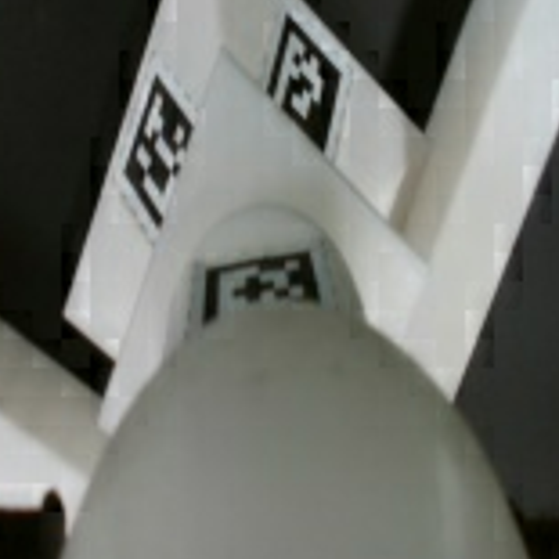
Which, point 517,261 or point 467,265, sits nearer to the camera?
point 467,265

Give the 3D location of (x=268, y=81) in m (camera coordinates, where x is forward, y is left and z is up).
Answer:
(0.161, 0.003, 0.032)

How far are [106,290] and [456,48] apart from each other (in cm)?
11.8

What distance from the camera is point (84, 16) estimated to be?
6.62 inches

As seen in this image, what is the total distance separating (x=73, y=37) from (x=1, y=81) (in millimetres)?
23

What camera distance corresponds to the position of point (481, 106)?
0.161 m

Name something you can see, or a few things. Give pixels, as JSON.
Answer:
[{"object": "bulb", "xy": [283, 481]}]

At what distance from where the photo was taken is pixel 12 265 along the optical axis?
0.179 meters

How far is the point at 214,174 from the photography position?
0.400ft

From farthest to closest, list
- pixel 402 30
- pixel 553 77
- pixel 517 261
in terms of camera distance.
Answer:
pixel 517 261
pixel 402 30
pixel 553 77

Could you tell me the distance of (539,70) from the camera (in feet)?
0.519

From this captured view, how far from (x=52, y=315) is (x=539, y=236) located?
0.165m

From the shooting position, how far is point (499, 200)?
163 millimetres

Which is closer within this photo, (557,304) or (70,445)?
(70,445)

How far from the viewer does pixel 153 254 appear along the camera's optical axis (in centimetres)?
12.4

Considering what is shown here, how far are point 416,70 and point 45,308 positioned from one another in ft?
0.420

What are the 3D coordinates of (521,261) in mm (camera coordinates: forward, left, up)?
(202, -83, 4)

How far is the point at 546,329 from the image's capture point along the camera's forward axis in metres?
0.209
